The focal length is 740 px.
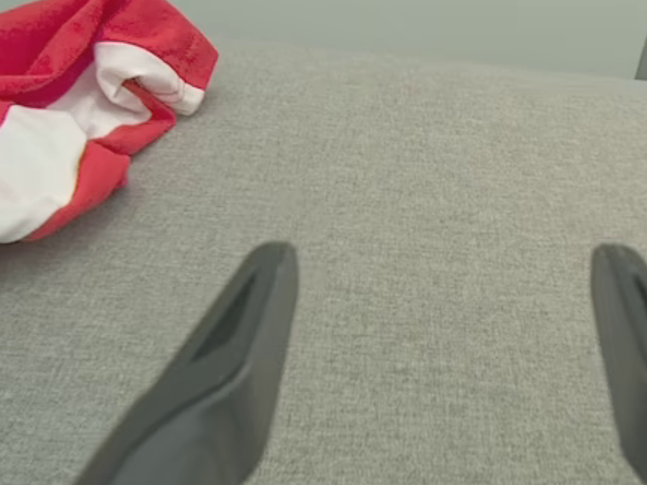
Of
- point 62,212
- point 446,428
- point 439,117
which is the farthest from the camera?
point 439,117

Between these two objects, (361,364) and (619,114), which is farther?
(619,114)

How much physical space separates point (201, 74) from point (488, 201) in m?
0.149

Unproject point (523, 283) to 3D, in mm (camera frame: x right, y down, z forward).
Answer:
(73, 15, 263)

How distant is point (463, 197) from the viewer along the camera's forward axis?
30.5 centimetres

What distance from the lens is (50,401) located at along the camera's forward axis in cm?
22.1

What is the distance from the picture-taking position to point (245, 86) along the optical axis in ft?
1.254

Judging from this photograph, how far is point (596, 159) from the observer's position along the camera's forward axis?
334 millimetres

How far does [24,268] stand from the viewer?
0.872 ft

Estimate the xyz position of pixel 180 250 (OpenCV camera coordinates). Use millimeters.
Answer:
(-51, 3, 274)

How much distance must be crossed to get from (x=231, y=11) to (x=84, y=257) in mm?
491

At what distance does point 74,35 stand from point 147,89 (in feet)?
0.123

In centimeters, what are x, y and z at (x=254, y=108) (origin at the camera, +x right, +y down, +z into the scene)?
(-3.3, -6.5, 36.2)

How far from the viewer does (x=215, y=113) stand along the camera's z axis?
0.358 m

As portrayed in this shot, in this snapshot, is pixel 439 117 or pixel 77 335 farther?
pixel 439 117

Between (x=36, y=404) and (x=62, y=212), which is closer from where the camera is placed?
(x=36, y=404)

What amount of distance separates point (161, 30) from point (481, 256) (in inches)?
7.00

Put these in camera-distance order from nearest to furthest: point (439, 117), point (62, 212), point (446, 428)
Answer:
point (446, 428) → point (62, 212) → point (439, 117)

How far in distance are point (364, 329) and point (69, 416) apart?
0.299 feet

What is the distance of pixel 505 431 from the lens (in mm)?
213

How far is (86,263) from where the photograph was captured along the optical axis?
0.877 feet

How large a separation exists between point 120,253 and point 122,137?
0.216 feet

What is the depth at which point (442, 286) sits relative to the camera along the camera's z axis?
0.261m
